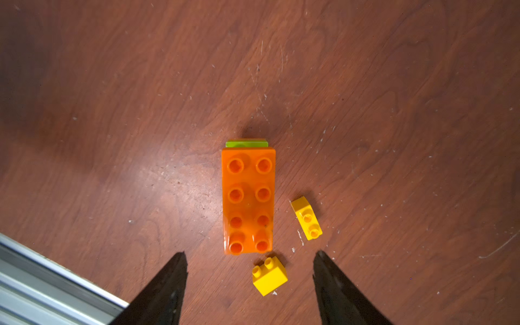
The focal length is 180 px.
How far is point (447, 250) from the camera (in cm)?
20.7
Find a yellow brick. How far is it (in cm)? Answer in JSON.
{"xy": [306, 215], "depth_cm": 17.1}
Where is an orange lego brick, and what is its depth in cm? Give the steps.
Pixel: (248, 164)
Endpoints: (248, 148), (249, 252)
Size in the image = sqrt((249 - 248)**2 + (252 - 148)**2) = 104 px
True size ~ 6.4 cm
Depth = focal length * true size / size in the image = 180 * 6.4 / 104 = 11.1 cm
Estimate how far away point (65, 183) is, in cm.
18.0
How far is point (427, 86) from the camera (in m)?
0.17
